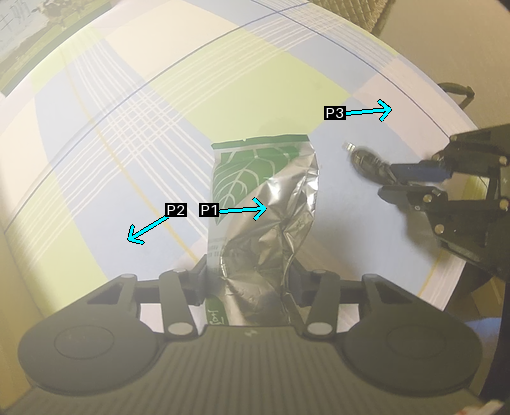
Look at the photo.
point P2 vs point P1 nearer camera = point P1
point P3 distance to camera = 221mm
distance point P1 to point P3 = 210mm
